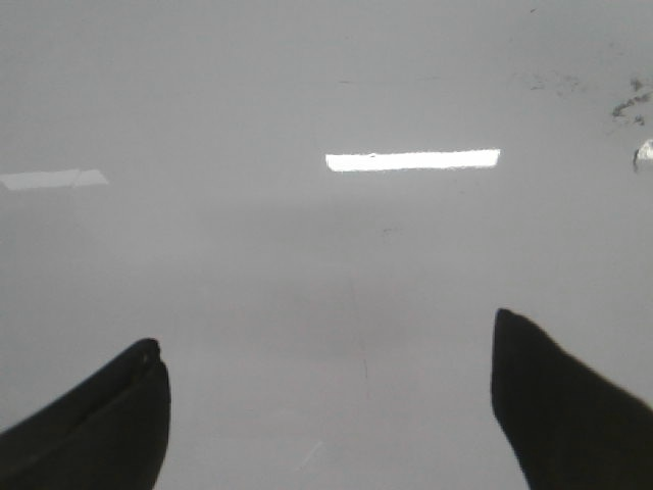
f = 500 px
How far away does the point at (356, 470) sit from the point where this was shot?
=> about 345 millimeters
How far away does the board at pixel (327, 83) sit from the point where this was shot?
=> about 332 millimeters
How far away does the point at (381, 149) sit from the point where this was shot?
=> about 332 millimeters
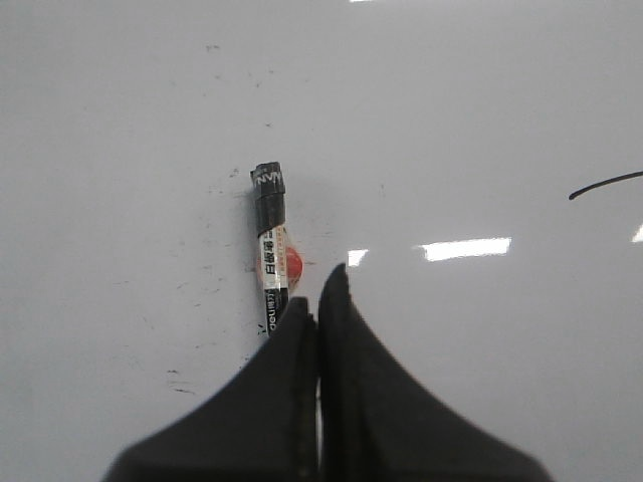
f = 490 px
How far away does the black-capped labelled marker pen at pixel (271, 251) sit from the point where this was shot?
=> about 305 millimeters
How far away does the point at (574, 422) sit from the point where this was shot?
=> about 309 millimeters
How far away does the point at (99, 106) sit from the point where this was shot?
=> about 351 millimeters
